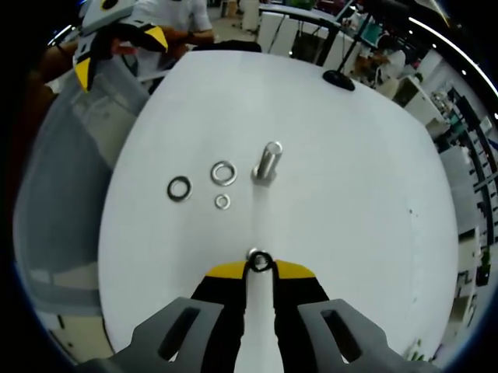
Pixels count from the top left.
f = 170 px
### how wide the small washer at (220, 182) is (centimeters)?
3.4 cm.

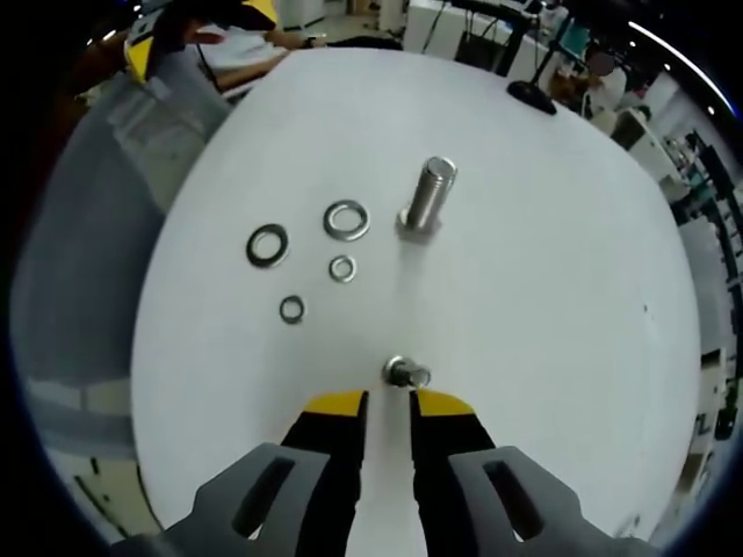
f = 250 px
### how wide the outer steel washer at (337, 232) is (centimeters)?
3.5 cm.

